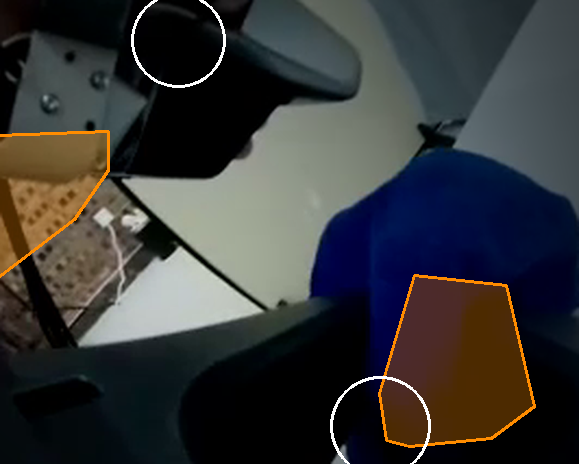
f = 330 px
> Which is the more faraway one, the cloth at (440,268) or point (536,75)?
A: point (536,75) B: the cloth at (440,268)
A
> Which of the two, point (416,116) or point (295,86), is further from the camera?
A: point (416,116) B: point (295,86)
A
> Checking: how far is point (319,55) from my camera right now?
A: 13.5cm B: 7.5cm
A
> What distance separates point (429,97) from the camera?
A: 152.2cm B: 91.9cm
B
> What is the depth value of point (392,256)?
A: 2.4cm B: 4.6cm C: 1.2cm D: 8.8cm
D
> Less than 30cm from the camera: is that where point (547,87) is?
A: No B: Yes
B
